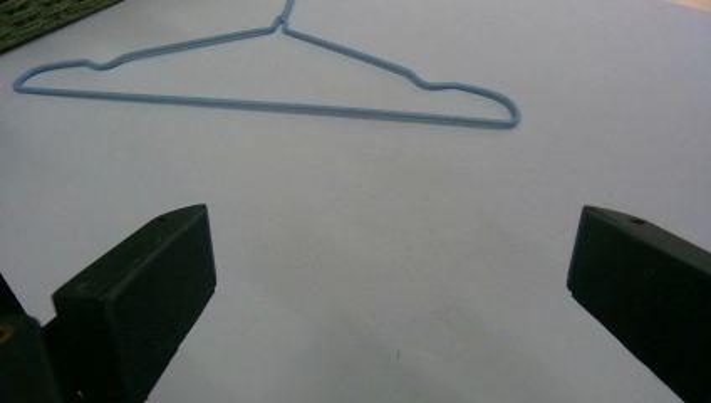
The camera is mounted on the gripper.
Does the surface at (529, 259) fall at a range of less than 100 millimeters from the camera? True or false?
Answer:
False.
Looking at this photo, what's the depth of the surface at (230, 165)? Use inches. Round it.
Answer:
9 inches or so.
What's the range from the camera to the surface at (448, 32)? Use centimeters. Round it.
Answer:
Close to 32 centimeters.
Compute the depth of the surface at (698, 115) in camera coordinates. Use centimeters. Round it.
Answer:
Looks like 25 centimeters.
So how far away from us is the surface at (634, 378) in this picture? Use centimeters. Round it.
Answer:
It's about 16 centimeters away.
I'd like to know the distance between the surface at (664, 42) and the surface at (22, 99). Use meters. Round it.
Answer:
Straight line: 0.52 meters.
